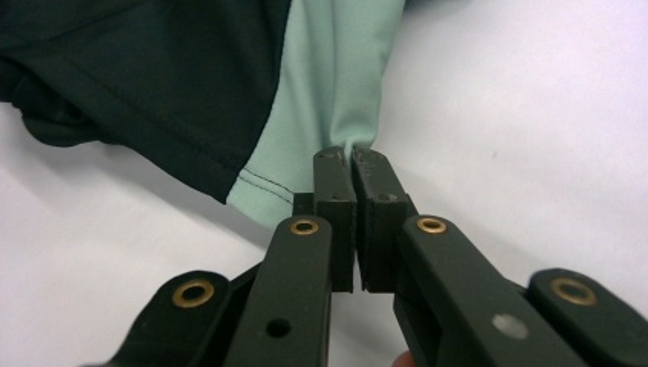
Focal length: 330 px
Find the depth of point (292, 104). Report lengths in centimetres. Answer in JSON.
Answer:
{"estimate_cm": 12.2}
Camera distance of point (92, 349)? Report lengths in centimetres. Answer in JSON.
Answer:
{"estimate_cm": 9.9}
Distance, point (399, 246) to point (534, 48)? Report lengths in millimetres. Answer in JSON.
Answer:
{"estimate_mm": 132}
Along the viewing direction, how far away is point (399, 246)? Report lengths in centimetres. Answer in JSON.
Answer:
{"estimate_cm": 7.5}
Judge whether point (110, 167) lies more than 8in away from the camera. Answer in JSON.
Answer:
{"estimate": false}
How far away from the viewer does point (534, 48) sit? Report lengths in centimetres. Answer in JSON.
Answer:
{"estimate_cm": 15.0}
